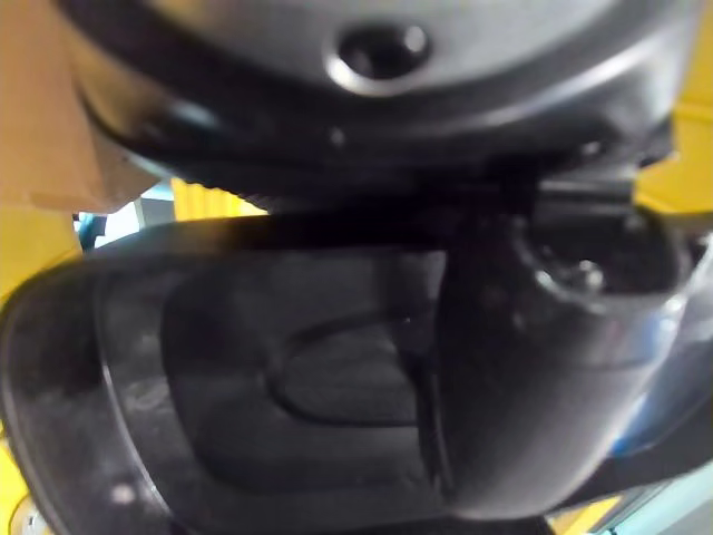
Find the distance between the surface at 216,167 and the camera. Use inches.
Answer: 2.4 in
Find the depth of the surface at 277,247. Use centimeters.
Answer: 8.0 cm
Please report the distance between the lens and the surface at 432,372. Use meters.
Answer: 0.080 m
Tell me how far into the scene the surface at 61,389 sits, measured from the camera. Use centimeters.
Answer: 9.3 cm
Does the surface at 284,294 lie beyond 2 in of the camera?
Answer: yes
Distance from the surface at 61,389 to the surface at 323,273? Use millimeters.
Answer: 81 mm
